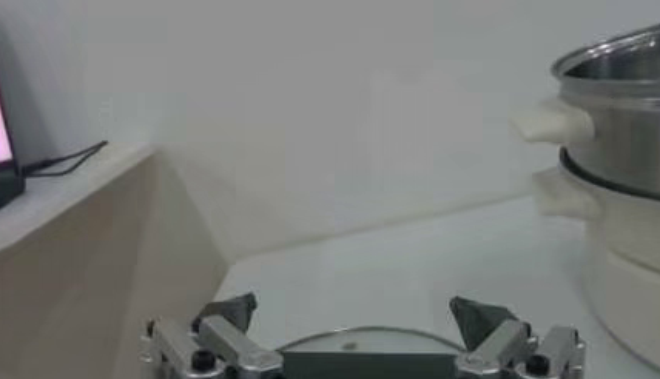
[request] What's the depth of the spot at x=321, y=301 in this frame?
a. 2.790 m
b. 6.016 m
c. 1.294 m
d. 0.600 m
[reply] d
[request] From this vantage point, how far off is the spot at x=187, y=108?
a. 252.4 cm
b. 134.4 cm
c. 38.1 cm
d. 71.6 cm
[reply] d
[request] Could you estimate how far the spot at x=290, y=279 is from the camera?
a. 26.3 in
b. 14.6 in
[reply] a
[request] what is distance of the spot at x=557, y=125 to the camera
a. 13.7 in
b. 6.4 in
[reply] a
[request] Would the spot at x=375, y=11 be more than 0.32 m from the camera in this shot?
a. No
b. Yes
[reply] b
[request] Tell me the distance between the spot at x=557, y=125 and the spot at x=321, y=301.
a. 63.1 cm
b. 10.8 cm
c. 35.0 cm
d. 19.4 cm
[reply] c
